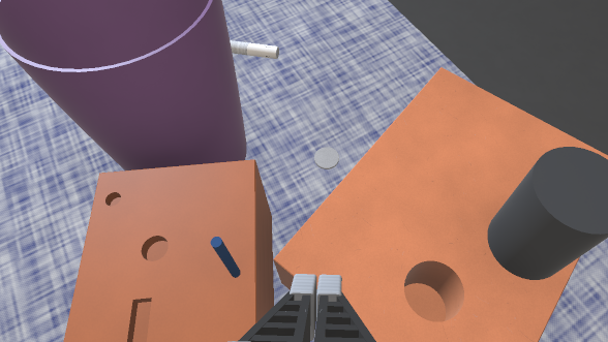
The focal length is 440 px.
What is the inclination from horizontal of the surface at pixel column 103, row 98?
88°.
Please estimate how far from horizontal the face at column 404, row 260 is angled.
0°.
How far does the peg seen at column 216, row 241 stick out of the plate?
1.6in.
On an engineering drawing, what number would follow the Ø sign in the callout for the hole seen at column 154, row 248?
0.5in.
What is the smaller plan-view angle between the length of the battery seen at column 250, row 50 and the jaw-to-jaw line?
8°.
